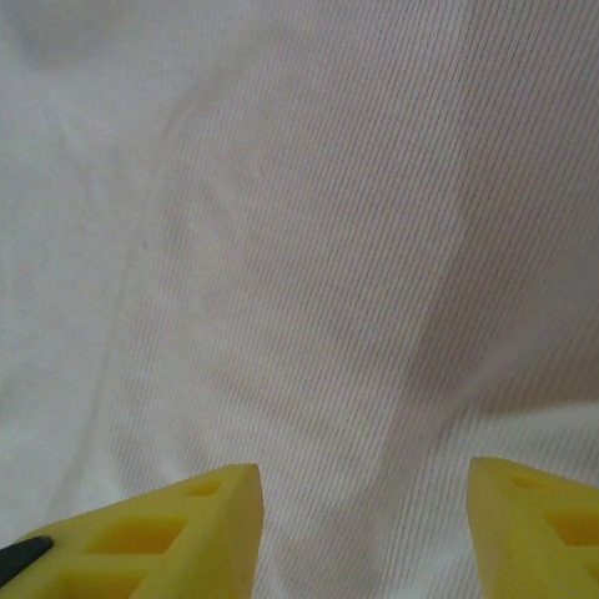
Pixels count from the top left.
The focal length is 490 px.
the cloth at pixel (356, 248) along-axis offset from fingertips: 4.9 cm
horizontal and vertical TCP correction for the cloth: left 0.2 cm; up 3.0 cm
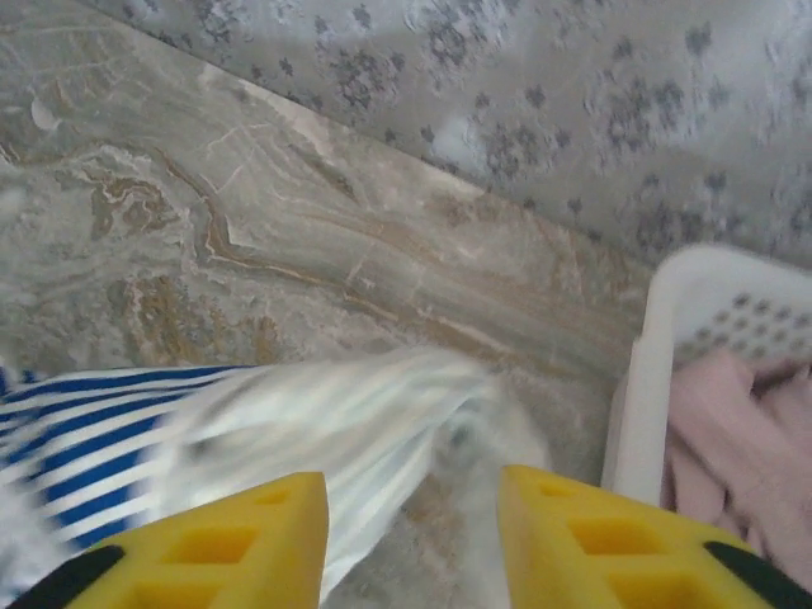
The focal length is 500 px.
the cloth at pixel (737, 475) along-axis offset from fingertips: 10.9 cm
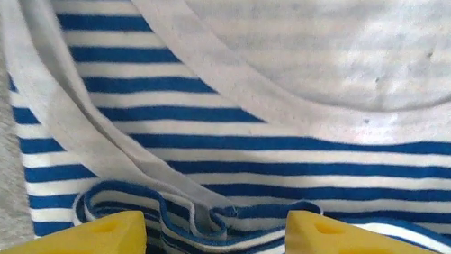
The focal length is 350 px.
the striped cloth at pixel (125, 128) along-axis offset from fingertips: 2.9 cm
